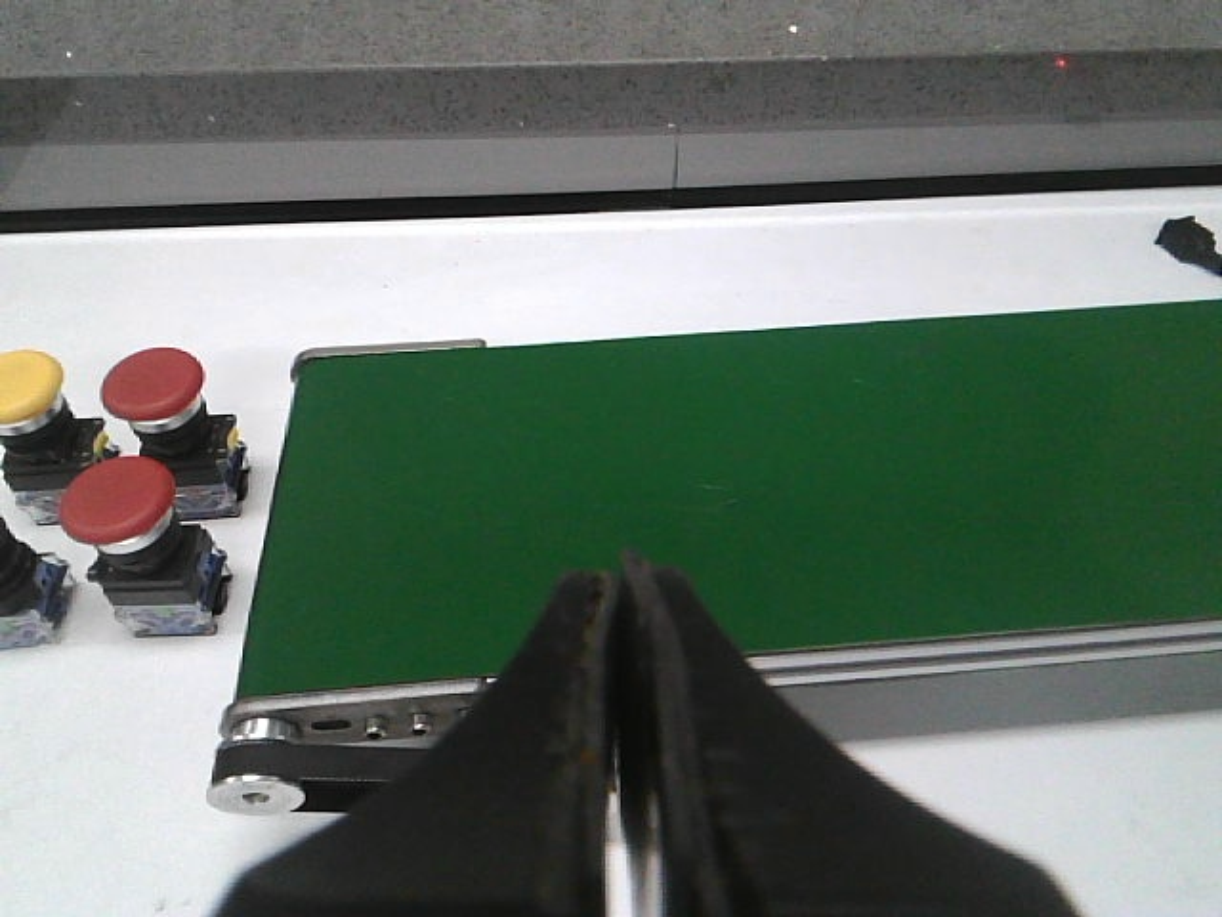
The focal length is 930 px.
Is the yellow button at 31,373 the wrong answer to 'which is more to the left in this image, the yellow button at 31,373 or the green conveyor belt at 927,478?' No
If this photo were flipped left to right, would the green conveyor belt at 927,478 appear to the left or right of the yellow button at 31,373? Left
